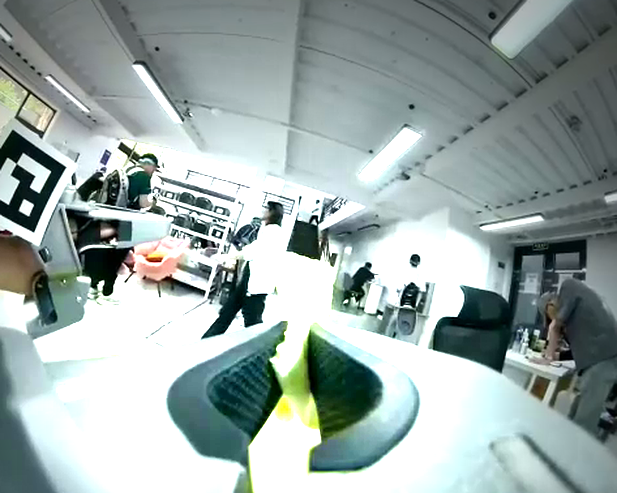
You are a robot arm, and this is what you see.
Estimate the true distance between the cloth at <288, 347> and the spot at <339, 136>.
roughly 277cm
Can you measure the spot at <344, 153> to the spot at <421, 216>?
roughly 224cm
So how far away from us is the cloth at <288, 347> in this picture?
roughly 9cm
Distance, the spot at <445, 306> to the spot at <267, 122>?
roughly 413cm
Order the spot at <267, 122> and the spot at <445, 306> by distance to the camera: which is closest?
the spot at <267, 122>
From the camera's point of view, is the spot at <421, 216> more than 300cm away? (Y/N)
Y
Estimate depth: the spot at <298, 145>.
roughly 286cm
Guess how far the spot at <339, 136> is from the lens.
roughly 237cm
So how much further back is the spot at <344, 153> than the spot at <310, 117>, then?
roughly 59cm
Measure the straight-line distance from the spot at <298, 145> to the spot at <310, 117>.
roughly 74cm
